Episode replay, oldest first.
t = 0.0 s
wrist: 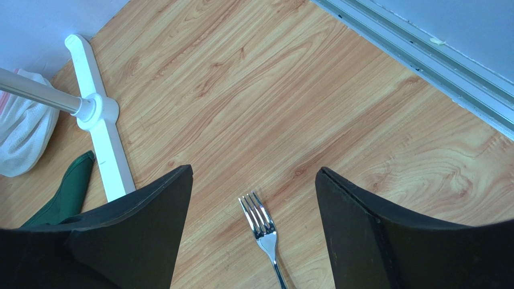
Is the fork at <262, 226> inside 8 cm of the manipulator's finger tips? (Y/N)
N
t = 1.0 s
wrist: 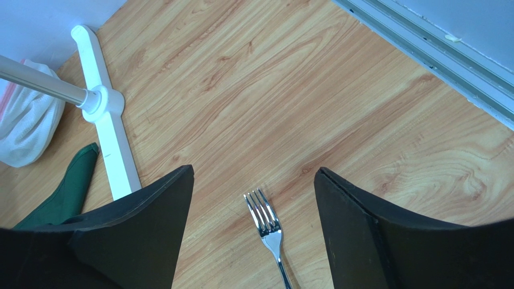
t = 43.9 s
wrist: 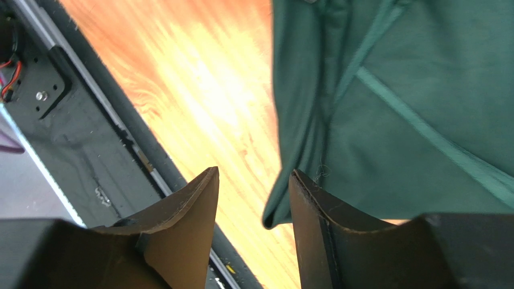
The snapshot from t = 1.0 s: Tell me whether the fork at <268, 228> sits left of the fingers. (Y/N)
N
